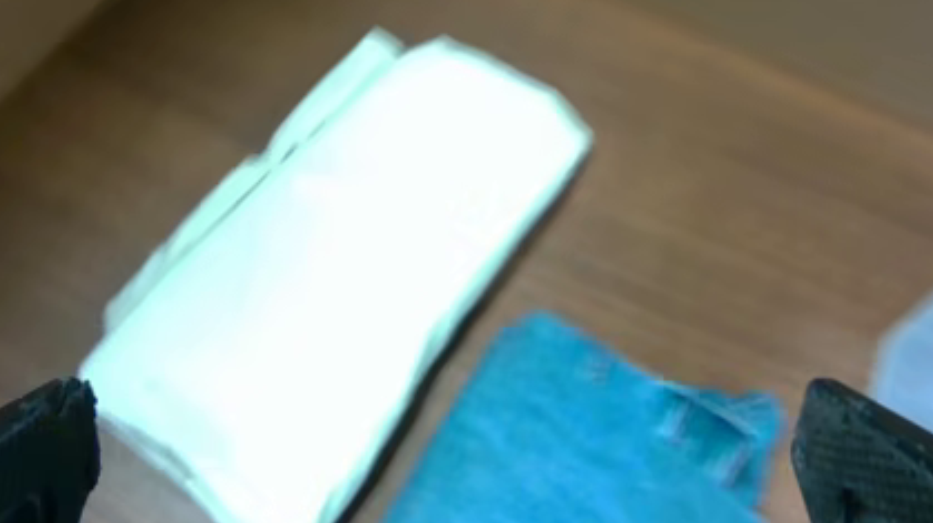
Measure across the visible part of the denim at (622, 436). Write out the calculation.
Real span: about 19.9 cm
Edge pixels: (435, 436), (778, 436)
Apparent span = 778 - 435 = 343 px
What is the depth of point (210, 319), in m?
0.418
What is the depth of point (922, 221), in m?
0.522
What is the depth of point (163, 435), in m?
0.385
